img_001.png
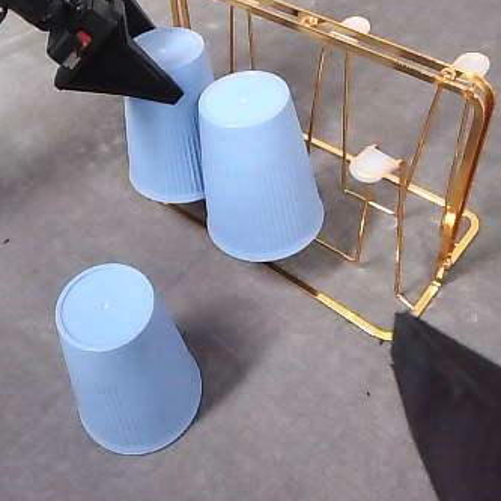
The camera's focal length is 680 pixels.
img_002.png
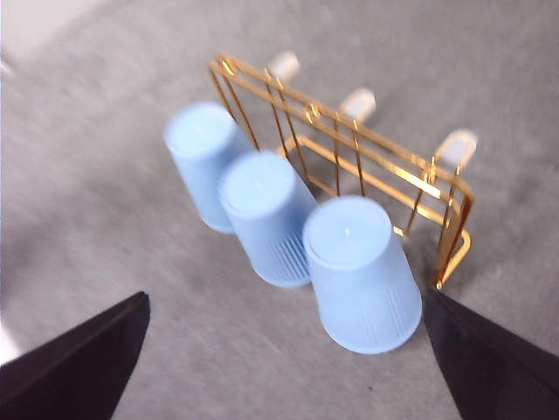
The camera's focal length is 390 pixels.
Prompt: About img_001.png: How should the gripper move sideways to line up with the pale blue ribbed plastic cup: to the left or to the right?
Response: left

